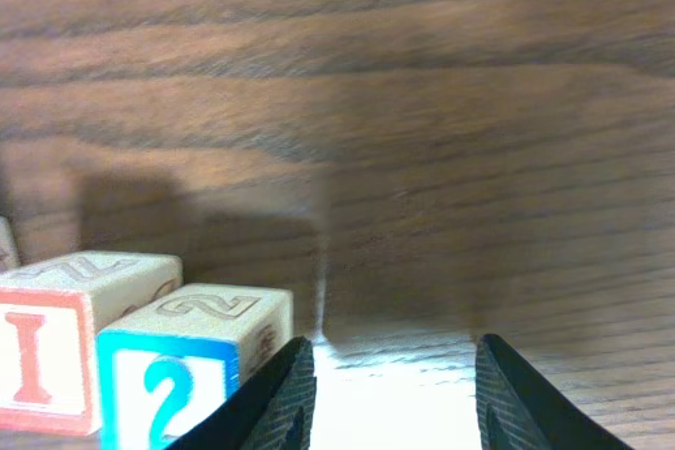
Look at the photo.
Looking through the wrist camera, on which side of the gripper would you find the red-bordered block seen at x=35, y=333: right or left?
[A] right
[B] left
[B] left
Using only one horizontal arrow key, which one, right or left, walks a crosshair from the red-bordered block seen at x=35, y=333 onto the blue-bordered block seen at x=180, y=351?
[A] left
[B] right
[B] right
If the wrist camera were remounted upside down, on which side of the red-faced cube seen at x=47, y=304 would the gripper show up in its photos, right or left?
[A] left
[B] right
[A] left
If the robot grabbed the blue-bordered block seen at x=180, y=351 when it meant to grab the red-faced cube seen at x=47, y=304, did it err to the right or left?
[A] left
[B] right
[B] right
